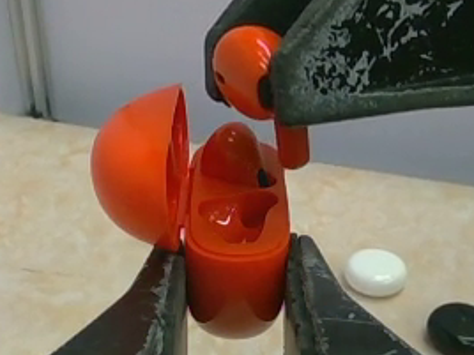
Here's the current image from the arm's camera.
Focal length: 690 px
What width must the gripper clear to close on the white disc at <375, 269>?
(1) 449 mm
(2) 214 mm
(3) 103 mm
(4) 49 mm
4
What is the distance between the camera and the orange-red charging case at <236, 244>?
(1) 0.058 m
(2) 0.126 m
2
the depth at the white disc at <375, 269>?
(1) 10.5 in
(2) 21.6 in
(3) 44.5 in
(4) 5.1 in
2
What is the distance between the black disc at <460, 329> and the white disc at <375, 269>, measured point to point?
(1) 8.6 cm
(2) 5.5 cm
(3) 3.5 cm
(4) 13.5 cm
1
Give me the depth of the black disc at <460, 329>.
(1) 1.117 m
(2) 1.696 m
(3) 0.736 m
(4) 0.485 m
4
